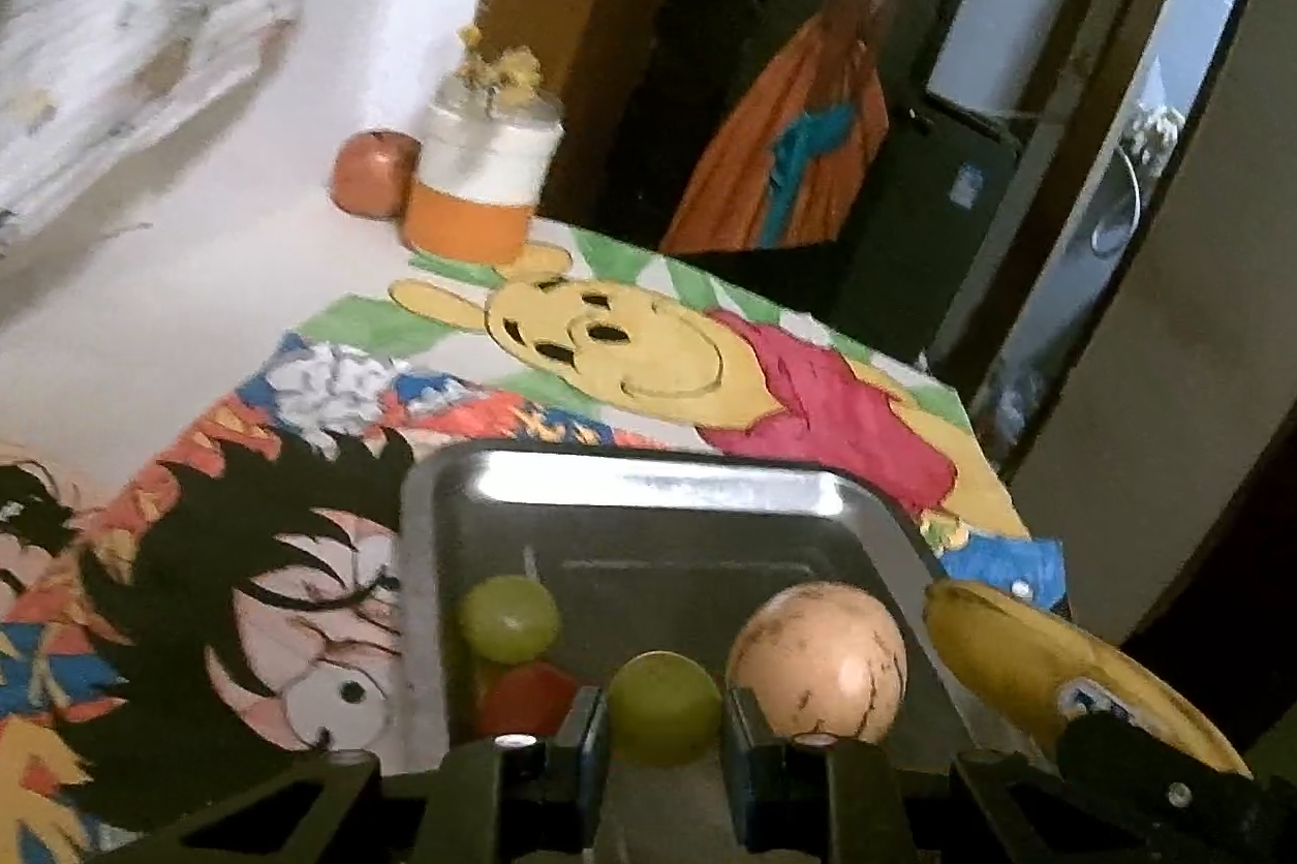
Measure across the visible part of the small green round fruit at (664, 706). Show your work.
Physical size ≈ 2.3 cm
Edge pixels: (664, 651), (664, 767)
Apparent size = 767 - 651 = 116 px
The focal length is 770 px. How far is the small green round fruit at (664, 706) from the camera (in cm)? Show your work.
Depth = focal length * physical size / apparent size = 770 * 2.3 / 116 = 15.3 cm
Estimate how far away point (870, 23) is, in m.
0.896
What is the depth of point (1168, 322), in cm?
115.0
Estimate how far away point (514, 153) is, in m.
0.395
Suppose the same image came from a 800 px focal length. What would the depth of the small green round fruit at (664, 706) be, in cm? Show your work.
Depth = focal length * physical size / apparent size = 800 * 2.3 / 116 = 15.9 cm
